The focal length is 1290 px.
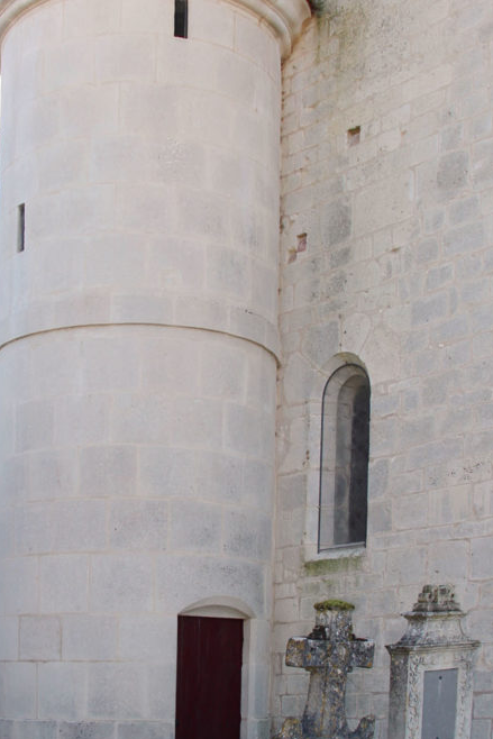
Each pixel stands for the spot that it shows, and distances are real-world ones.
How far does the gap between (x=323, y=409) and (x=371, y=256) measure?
4.80 ft

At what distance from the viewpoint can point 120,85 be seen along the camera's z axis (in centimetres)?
1143

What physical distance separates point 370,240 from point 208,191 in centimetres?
150

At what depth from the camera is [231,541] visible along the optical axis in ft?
36.8

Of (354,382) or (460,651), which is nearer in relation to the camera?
(460,651)

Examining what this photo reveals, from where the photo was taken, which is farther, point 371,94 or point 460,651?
point 371,94

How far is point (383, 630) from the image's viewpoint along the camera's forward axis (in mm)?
10723

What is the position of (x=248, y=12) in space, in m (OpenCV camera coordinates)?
(0.02, -3.32, 12.03)

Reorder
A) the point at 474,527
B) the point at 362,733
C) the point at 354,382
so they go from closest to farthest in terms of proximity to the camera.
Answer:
1. the point at 362,733
2. the point at 474,527
3. the point at 354,382

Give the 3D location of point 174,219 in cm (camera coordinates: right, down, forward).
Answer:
(-63, -131, 1128)

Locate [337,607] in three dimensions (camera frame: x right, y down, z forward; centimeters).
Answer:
(53, 138, 755)

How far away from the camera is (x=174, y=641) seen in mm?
10701

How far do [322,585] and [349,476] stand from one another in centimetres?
108

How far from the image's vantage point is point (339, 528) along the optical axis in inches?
459

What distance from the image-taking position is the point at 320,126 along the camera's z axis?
12208mm

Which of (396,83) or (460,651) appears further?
(396,83)

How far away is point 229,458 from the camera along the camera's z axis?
11296mm

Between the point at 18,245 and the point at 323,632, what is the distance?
222 inches

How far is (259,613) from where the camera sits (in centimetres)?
1149

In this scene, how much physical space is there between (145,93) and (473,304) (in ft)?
11.5

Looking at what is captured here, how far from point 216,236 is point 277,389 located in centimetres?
162

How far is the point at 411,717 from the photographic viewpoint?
7477 millimetres

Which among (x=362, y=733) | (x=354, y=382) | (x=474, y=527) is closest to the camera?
(x=362, y=733)
